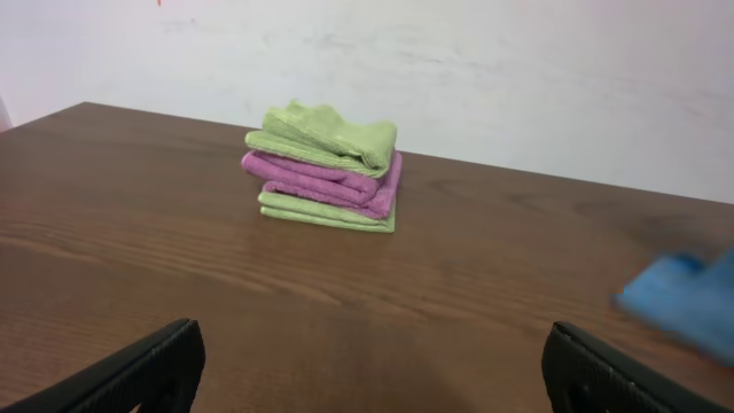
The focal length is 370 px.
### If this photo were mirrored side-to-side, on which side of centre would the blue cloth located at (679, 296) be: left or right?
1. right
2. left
2.

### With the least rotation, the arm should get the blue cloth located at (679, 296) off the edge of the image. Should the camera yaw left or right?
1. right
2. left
2.

